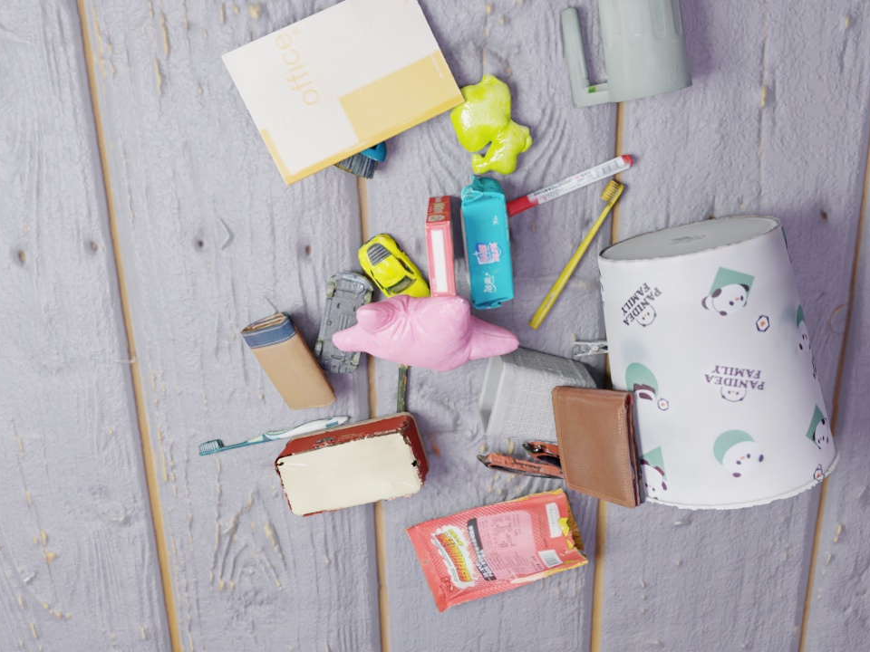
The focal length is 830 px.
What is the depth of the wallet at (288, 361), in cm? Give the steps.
Endpoints: (261, 319), (316, 407)
Physical size ~ 11.9 cm
Size in pixels = sqrt((316 - 261)**2 + (407 - 319)**2) = 104 px
Distance from the camera = focal length * physical size / size in pixels = 830 * 11.9 / 104 = 95.0 cm
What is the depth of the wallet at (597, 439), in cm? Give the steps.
Endpoints: (592, 388), (602, 500)
Physical size ~ 11.8 cm
Size in pixels = sqrt((602 - 592)**2 + (500 - 388)**2) = 112 px
Distance from the camera = focal length * physical size / size in pixels = 830 * 11.8 / 112 = 87.4 cm
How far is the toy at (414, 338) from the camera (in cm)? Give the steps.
Endpoints: (332, 338), (517, 338)
Physical size ~ 19.8 cm
Size in pixels = 517 - 332 = 185 px
Distance from the camera = focal length * physical size / size in pixels = 830 * 19.8 / 185 = 88.8 cm
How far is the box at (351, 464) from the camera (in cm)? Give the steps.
Endpoints: (281, 483), (424, 449)
Physical size ~ 17.3 cm
Size in pixels = sqrt((424 - 281)**2 + (483 - 449)**2) = 147 px
Distance from the camera = focal length * physical size / size in pixels = 830 * 17.3 / 147 = 97.7 cm
